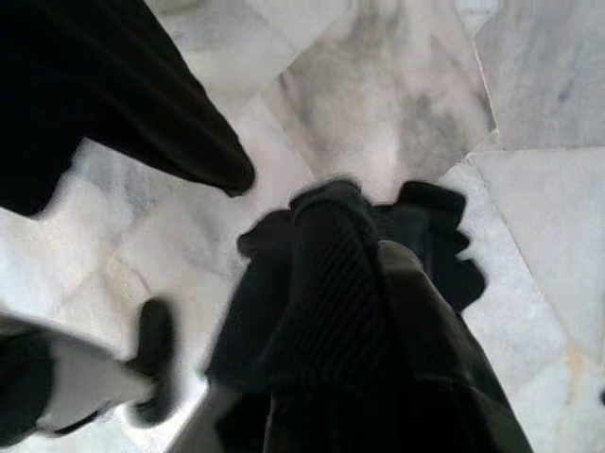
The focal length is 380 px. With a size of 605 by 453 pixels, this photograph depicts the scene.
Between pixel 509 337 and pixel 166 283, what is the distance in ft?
1.851

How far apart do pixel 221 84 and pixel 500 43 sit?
1.481 feet

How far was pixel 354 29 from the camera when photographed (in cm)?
62.3

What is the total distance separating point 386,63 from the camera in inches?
24.24

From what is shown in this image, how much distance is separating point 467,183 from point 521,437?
0.588 m

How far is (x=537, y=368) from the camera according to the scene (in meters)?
0.592

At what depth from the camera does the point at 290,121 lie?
63.1cm

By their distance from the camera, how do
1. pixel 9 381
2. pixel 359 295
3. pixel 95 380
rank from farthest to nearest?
pixel 95 380 → pixel 9 381 → pixel 359 295

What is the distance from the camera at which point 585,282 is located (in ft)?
1.912

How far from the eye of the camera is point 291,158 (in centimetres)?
62.9

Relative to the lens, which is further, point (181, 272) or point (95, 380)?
point (181, 272)

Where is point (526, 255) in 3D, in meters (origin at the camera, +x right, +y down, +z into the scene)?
(0.347, 0.054, 0.592)

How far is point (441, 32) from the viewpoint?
1.991 feet

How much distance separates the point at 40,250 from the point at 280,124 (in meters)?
0.481

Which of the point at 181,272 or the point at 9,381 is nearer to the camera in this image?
the point at 9,381

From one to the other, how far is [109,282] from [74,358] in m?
0.335

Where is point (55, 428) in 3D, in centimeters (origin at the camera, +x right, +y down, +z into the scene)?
(-23.2, 19.5, 35.5)

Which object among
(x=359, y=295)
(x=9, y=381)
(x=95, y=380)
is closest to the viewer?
(x=359, y=295)

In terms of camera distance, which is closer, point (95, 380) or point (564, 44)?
point (95, 380)

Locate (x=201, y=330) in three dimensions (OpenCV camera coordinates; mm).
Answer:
(-173, 188, 649)

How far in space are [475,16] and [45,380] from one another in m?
0.726

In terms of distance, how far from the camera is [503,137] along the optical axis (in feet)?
1.950

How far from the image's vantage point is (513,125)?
593mm
